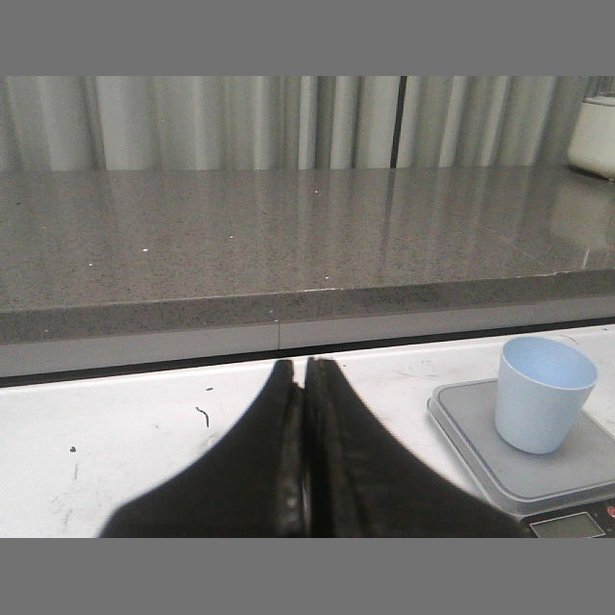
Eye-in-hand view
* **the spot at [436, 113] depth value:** 47 in
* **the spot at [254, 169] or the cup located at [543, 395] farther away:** the spot at [254, 169]
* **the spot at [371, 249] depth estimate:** 27 in
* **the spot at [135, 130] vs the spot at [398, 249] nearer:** the spot at [398, 249]
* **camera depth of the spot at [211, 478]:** 3 in
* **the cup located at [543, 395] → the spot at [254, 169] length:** 35 in
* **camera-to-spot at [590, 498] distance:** 16 in
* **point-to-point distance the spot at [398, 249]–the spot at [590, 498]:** 15 in
